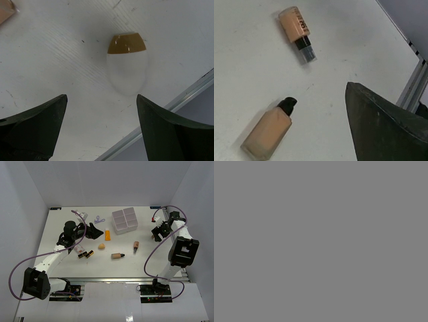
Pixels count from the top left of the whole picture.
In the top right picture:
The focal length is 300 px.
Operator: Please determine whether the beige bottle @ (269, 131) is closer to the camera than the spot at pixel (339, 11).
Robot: Yes
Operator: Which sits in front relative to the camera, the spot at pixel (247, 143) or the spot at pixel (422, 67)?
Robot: The spot at pixel (247, 143)
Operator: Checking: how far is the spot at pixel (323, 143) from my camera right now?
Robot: 472mm
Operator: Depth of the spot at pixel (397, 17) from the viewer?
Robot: 802mm
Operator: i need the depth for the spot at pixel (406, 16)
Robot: 789mm
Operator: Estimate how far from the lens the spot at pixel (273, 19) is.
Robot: 485mm
